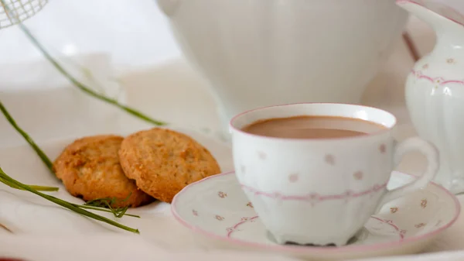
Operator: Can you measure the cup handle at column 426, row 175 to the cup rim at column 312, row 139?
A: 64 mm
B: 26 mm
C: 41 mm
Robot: A: 64 mm
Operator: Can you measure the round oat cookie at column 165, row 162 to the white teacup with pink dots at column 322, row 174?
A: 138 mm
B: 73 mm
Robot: A: 138 mm
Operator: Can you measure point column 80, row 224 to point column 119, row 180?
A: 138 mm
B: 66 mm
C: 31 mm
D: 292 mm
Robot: B: 66 mm
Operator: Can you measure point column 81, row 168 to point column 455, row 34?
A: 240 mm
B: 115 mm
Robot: A: 240 mm
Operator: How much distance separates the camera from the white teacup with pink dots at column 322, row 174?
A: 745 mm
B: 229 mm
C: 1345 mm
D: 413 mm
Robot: D: 413 mm
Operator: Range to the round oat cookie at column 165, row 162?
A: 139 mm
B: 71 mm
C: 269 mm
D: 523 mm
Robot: D: 523 mm
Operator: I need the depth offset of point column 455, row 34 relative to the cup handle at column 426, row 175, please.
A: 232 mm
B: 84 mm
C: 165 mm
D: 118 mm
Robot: B: 84 mm
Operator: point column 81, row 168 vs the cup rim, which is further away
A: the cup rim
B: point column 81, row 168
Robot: B: point column 81, row 168
